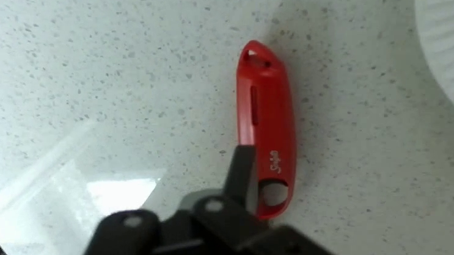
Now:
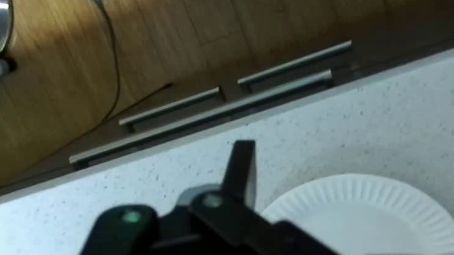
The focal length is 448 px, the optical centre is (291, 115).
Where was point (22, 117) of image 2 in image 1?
out of view
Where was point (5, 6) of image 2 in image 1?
out of view
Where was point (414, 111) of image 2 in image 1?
out of view
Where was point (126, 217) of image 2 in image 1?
on the gripper
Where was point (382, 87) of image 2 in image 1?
out of view
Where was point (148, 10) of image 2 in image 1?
out of view
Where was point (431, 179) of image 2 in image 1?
out of view
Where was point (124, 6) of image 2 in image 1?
out of view
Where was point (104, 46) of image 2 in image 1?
out of view
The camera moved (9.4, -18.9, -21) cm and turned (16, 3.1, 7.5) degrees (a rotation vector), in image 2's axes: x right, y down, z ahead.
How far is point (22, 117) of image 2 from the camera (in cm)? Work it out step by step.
Match in image 1: out of view, so can't triangulate
Depth by eye ≈ 154.3 cm
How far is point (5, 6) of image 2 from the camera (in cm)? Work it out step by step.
Match in image 1: out of view, so can't triangulate
Depth by eye ≈ 139.1 cm
